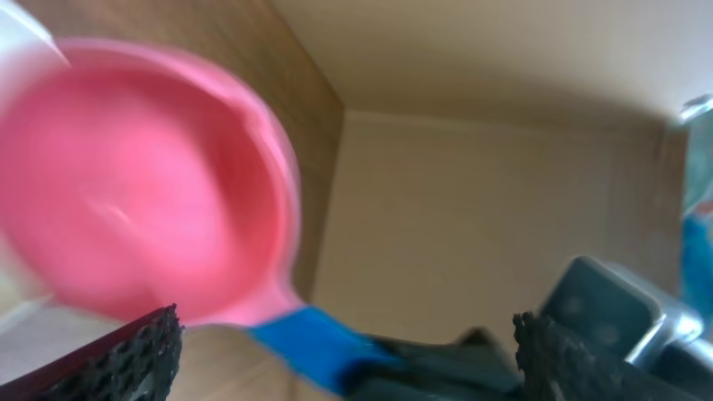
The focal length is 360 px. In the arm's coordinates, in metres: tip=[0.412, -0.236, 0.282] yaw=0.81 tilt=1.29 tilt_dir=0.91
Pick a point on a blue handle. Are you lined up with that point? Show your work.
Blue handle: at (323, 349)
Where the gripper would land, going straight down: (286, 315)
Error right in the picture ≈ 0.003 m
Error up in the picture ≈ -0.011 m
Picture right, in the arm's axes = (cos(yaw), sin(yaw)) = (cos(0.81), sin(0.81)) = (0.689, 0.724)
Picture up, in the arm's axes = (-sin(yaw), cos(yaw)) = (-0.724, 0.689)
Move = error right × picture right + error up × picture up = 0.003 × (0.689, 0.724) + (-0.011) × (-0.724, 0.689) = (0.010, -0.005) m
Goal = tip + move = (0.412, -0.236) + (0.010, -0.005) = (0.422, -0.241) m
Length of the move = √(0.010² + (-0.005)²) = 0.011 m
Lined up (within 0.02 m)? 0.011 < 0.02, so yes
